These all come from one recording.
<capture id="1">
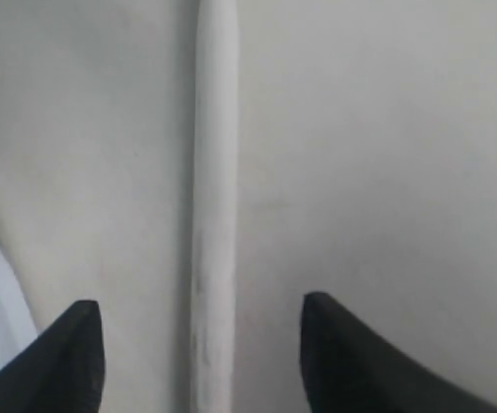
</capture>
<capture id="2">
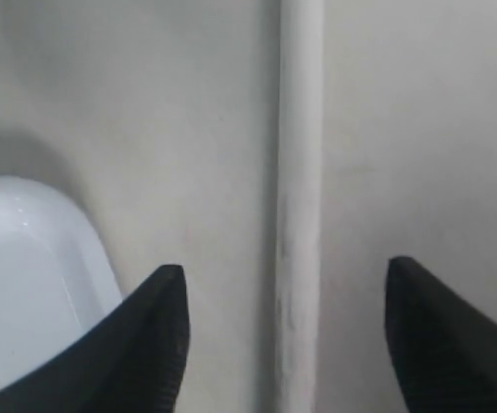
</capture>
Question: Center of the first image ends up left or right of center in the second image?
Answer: right

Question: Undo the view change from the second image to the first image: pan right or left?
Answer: left

